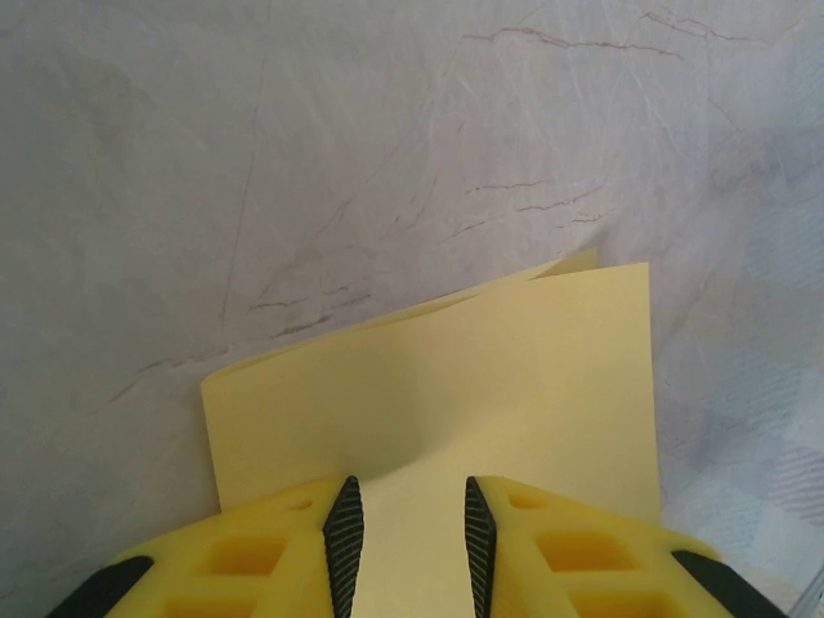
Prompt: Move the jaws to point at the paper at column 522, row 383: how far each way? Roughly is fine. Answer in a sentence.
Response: I'd say 3 centimetres right and 1 centimetre up.

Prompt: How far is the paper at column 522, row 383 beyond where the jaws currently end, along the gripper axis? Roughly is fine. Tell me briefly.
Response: Roughly 3 centimetres ahead of the tips.

